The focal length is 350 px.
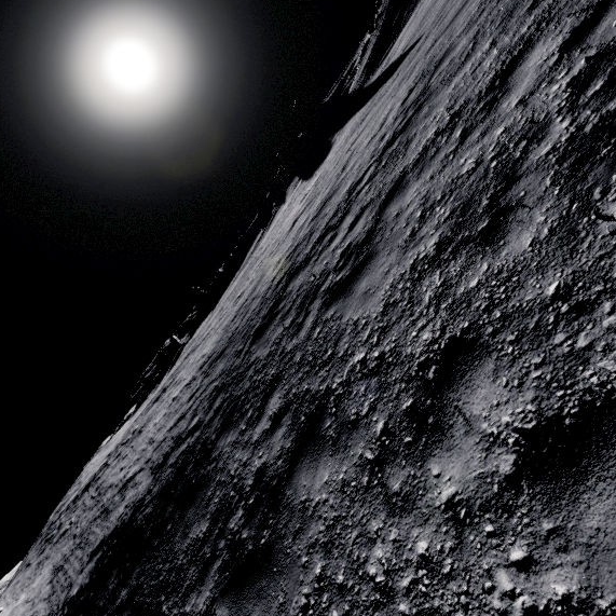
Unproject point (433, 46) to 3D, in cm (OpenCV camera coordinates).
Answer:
(335, -695, 943)

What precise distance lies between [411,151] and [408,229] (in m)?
2.38

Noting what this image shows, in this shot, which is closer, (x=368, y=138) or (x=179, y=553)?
(x=179, y=553)

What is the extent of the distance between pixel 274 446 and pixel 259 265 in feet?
45.8

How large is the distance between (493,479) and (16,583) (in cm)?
3181

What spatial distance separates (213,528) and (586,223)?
6.24m

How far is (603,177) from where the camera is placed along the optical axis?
2366 mm

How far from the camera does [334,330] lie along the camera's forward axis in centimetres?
510

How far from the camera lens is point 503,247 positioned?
9.44 feet

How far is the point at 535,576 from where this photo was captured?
1589 mm

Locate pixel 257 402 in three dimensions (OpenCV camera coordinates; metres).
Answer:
(-0.98, 1.85, 6.65)

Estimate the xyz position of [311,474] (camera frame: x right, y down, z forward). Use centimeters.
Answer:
(4, 186, 378)

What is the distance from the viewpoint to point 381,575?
2.34 m

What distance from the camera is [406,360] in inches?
129

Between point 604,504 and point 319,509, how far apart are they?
8.07 ft

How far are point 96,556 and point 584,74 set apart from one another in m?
17.0

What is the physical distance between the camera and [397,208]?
5422 mm

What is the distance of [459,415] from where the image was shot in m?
2.43

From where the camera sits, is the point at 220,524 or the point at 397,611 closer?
the point at 397,611

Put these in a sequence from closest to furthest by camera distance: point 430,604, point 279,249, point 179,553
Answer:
point 430,604
point 179,553
point 279,249

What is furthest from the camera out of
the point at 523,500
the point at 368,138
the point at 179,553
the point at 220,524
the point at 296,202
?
the point at 296,202

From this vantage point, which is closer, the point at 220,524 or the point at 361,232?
the point at 220,524

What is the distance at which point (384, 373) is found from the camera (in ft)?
11.4
